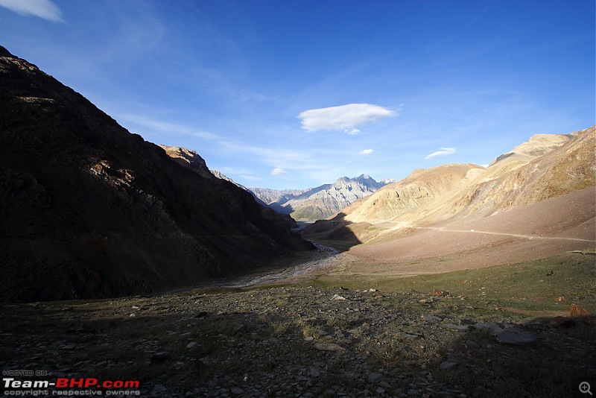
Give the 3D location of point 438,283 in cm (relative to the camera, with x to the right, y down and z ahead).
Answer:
(1459, 879, 2939)

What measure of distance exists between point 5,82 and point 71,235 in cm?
3816

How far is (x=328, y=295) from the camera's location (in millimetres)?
23453

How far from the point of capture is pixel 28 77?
57.8 m

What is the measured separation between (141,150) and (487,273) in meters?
72.8

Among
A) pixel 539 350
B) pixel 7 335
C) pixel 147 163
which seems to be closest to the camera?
pixel 539 350

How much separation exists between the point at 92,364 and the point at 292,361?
6.36 meters

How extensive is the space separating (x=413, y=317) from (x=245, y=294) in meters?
17.0

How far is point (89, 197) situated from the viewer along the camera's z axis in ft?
149

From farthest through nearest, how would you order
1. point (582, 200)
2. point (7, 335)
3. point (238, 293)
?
point (582, 200)
point (238, 293)
point (7, 335)

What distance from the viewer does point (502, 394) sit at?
7090 mm

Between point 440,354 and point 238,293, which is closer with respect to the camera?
point 440,354

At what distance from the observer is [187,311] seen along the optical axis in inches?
753

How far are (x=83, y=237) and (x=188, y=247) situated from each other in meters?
15.8

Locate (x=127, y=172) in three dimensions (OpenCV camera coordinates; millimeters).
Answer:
(-32755, -5067, 54188)

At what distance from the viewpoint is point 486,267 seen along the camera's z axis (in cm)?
3206

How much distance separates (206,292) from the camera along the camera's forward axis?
114 feet

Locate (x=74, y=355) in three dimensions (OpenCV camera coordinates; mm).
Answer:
(-7568, 5319, 9594)

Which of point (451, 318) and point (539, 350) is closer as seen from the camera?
point (539, 350)

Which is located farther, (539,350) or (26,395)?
(539,350)

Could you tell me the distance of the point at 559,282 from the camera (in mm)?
21109

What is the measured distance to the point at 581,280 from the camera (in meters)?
20.4

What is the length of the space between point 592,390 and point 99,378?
12997 mm
